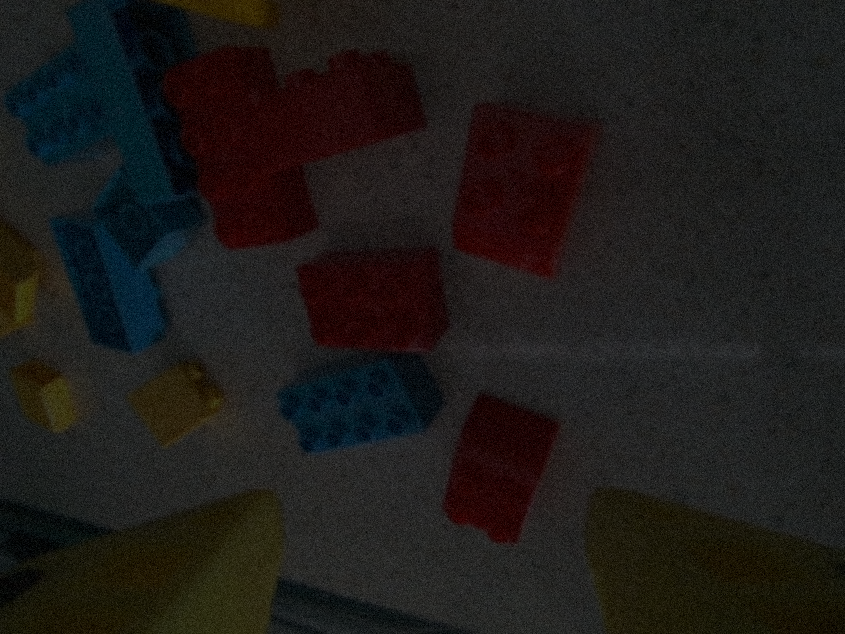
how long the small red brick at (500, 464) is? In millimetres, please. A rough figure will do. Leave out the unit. 49
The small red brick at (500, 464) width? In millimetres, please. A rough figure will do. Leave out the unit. 31
